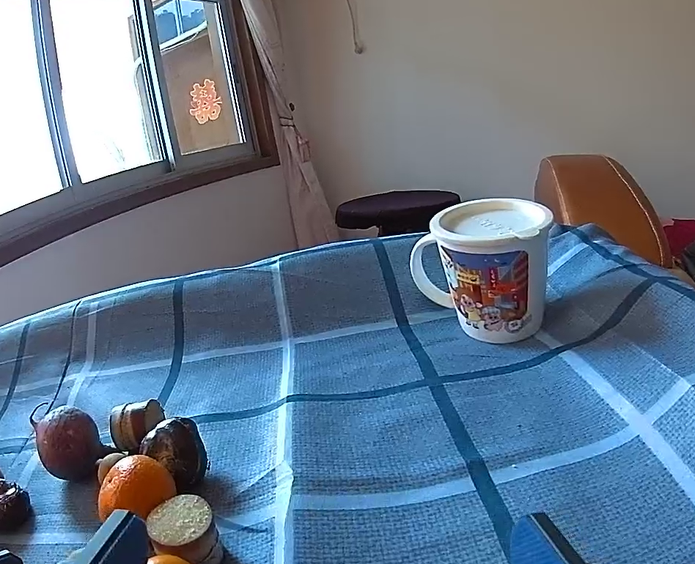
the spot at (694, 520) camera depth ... 14.4 cm.
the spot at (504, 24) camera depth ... 199.6 cm.
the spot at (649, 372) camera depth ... 23.2 cm.
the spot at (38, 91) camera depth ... 124.0 cm.
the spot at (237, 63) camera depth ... 215.6 cm.
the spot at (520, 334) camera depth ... 34.3 cm.
